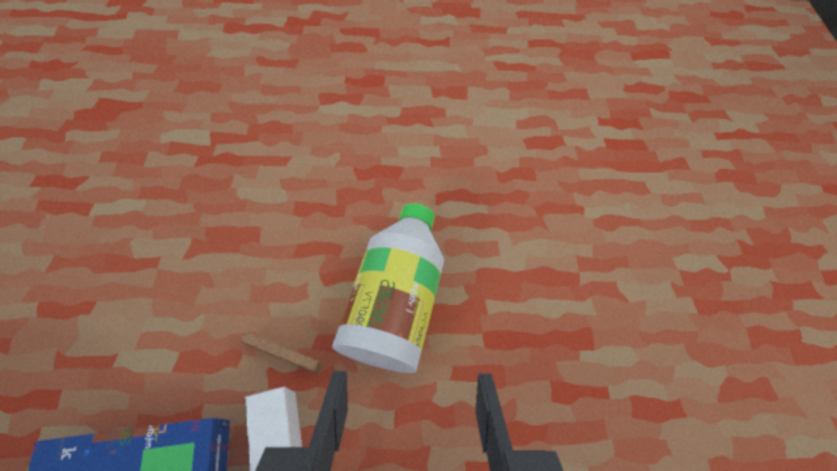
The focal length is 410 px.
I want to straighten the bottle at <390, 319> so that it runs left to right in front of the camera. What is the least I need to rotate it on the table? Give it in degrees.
75
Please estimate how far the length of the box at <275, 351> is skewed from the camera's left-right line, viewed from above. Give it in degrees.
21
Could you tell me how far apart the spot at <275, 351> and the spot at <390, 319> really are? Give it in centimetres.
10.1
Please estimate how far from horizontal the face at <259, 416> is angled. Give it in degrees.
0
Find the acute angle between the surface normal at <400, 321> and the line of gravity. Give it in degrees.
24
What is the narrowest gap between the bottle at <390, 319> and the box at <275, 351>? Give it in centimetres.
1.5
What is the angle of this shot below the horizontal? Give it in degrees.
63
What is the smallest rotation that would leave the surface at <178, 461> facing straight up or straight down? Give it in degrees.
0
